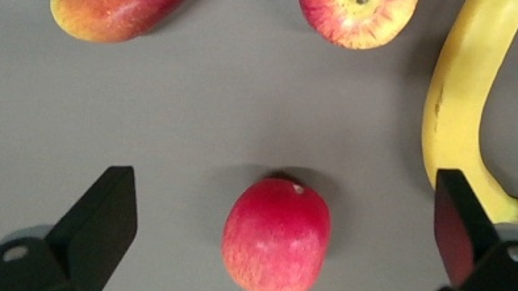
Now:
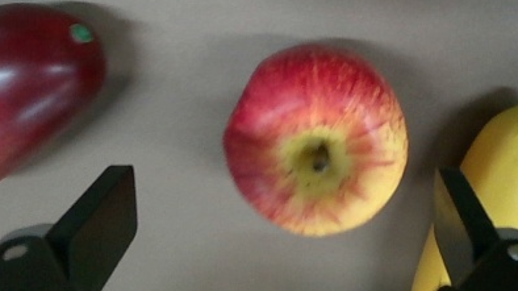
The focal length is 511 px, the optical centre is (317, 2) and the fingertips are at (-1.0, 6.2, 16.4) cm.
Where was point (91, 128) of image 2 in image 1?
out of view
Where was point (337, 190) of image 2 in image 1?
[372, 14]
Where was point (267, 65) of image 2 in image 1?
out of view
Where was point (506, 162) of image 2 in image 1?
[487, 5]
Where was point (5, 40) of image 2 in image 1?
out of view
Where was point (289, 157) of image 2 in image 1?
out of view
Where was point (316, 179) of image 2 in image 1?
[359, 9]
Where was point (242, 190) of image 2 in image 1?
[312, 18]
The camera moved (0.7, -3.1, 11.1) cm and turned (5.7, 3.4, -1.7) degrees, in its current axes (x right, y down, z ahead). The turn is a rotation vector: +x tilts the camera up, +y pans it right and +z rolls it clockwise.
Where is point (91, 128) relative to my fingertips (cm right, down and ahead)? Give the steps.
Same point in image 1: out of view, so can't triangulate
Depth by eye ≈ 25.4 cm
Right of the camera = (x - centre x) × depth / focal length = (91 - 317) × 25.4 / 511 = -11.2 cm
Down from the camera = (y - centre y) × depth / focal length = (128 - 2) × 25.4 / 511 = 6.3 cm
Offset = (right, down, depth) - fingertips = (-11.2, 6.3, 25.4) - (-1.0, 6.2, 16.4) = (-10.2, 0.1, 9.0) cm
Would the fingertips close on that exact spot? no
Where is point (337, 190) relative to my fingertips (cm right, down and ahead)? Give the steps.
Same point in image 1: (372, 14)
Lens distortion: small
Without the rotation = (372, 14) rotated by (-5.7, -3.4, 1.7) degrees = (341, 66)
Shift in y = 66 - 190 = -124 px
Pixels from centre = 66 - 2 = 64 px
Depth = (focal length × move down - pixels from centre × move ahead) / shift = (511 × (-3.1) - 64 × 11.1) / (-124) = (-1584.1 - 710.4) / (-124) = -2294.5 / (-124) = 18.5 cm
Right of the camera = (x - centre x) × depth / focal length = (337 - 317) × 18.5 / 511 = 0.7 cm
Down from the camera = (y - centre y) × depth / focal length = (190 - 2) × 18.5 / 511 = 6.8 cm
Offset = (right, down, depth) - fingertips = (0.7, 6.8, 18.5) - (-1.0, 6.2, 16.4) = (1.7, 0.6, 2.1) cm
Would the fingertips close on that exact spot? no
